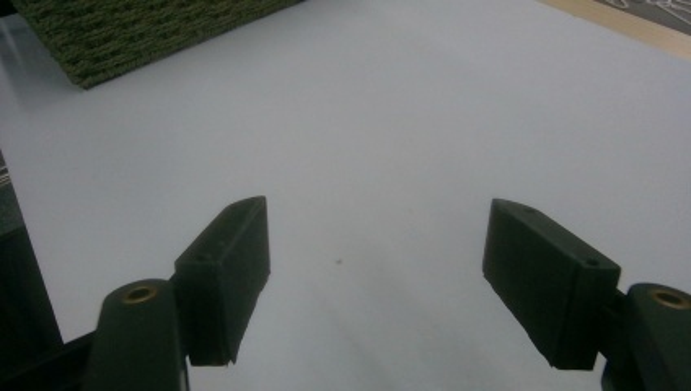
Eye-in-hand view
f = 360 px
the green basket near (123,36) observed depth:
29.4 centimeters
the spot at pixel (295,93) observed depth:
29.3 centimeters
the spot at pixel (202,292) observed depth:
6.8 centimeters
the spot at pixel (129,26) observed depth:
29.2 centimeters
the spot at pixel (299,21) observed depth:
35.9 centimeters
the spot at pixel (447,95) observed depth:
28.8 centimeters
